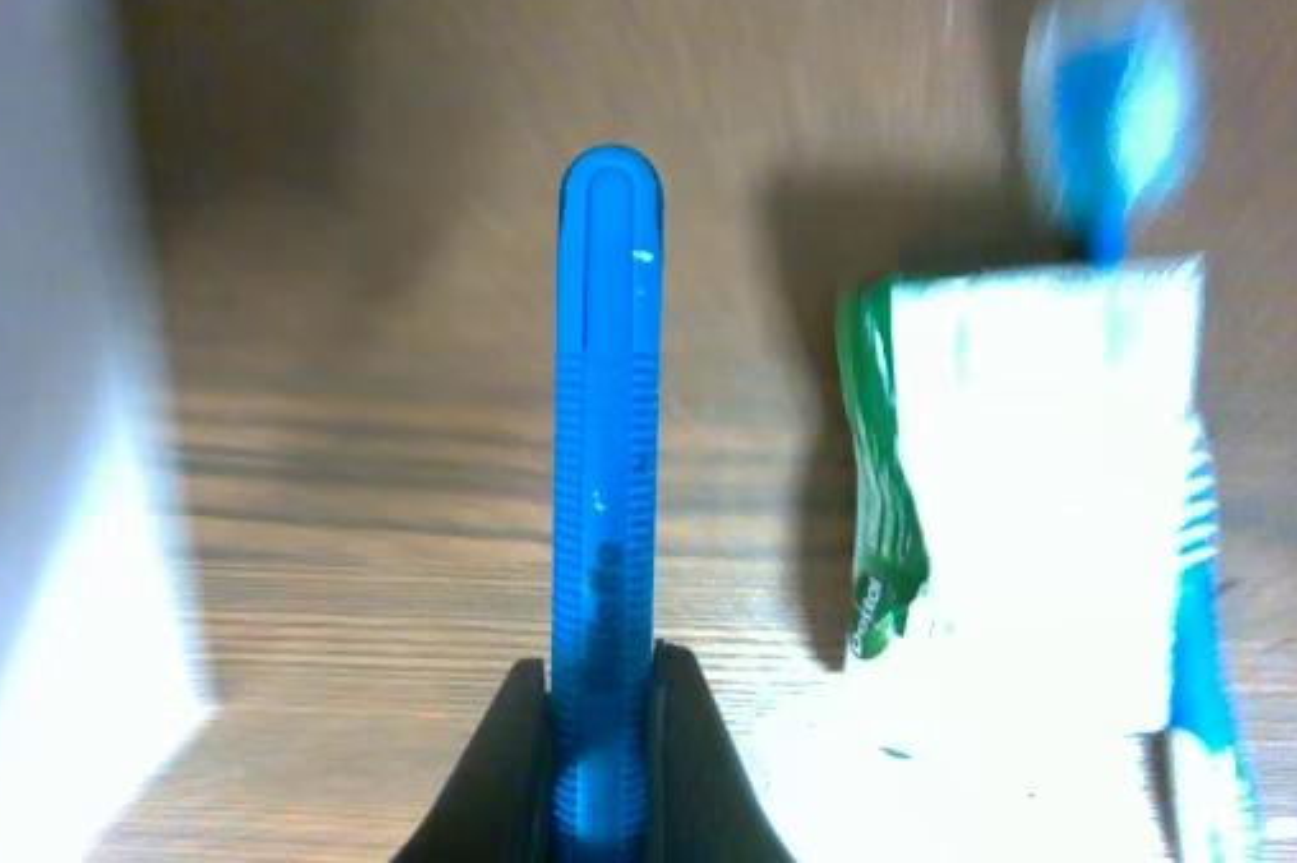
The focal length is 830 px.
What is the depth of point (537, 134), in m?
0.164
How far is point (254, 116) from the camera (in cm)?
16.6
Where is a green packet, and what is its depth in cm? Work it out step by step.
Position in the image: (892, 557)
Edges: (875, 287), (890, 642)
Apparent size = √((890 − 875)² + (642 − 287)²) = 355 px
Actual size ≈ 6.4 cm
Distance from the camera = focal length × actual size ÷ apparent size = 830 × 6.4 ÷ 355 = 15.0 cm
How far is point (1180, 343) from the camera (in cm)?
13.5
